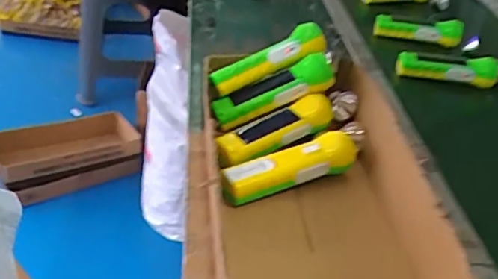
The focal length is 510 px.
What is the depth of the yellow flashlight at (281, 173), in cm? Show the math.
Edge pixels: (222, 189), (355, 145)
Actual size ~ 16.6 cm
Apparent size = sqrt((355 - 222)**2 + (189 - 145)**2) = 140 px
Depth = focal length * actual size / apparent size = 510 * 16.6 / 140 = 60.5 cm
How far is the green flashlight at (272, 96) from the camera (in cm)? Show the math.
Edge pixels: (217, 121), (333, 66)
Actual size ~ 17.1 cm
Apparent size = sqrt((333 - 217)**2 + (121 - 66)**2) = 128 px
Depth = focal length * actual size / apparent size = 510 * 17.1 / 128 = 68.1 cm
